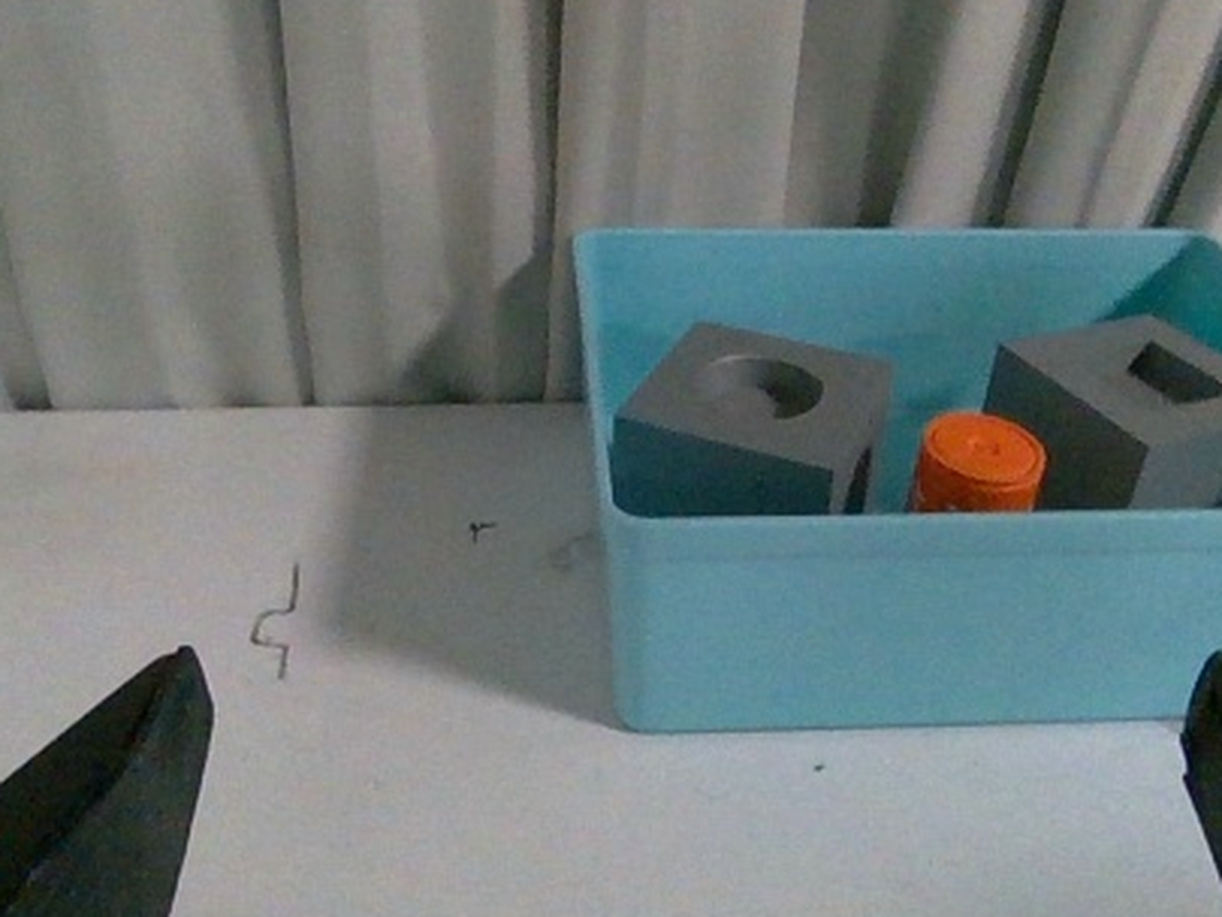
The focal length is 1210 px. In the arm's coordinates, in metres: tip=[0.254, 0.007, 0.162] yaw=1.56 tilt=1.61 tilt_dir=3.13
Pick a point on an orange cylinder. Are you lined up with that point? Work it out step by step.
Orange cylinder: at (982, 463)
Where the gripper would land if it went straight down: below the picture
Offset right in the picture: about 0.154 m
Offset up in the picture: about 0.307 m
Picture right, in the arm's axes = (cos(yaw), sin(yaw)) = (cos(1.56), sin(1.56)) = (0.011, 1.000)
Picture up, in the arm's axes = (-sin(yaw), cos(yaw)) = (-1.000, 0.011)
Move = offset right * picture right + offset up * picture up = 0.154 * (0.011, 1.000) + 0.307 * (-1.000, 0.011) = (-0.305, 0.157) m
Target = tip + move = (0.254, 0.007) + (-0.305, 0.157) = (-0.051, 0.164) m
Length of the move = sqrt((-0.305)^2 + 0.157^2) = 0.343 m
Lined up (within 0.02 m)? 0.343 >= 0.02, so no
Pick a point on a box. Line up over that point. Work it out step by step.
Box: at (882, 619)
Where the gripper would land if it went straight down: below the picture
Offset right in the picture: about 0.106 m
Offset up in the picture: about 0.245 m
Picture right, in the arm's axes = (cos(yaw), sin(yaw)) = (cos(1.56), sin(1.56)) = (0.011, 1.000)
Picture up, in the arm's axes = (-sin(yaw), cos(yaw)) = (-1.000, 0.011)
Move = offset right * picture right + offset up * picture up = 0.106 * (0.011, 1.000) + 0.245 * (-1.000, 0.011) = (-0.244, 0.109) m
Target = tip + move = (0.254, 0.007) + (-0.244, 0.109) = (0.010, 0.116) m
Length of the move = sqrt((-0.244)^2 + 0.109^2) = 0.267 m
Lined up already (within 0.02 m)? 0.267 >= 0.02, so no
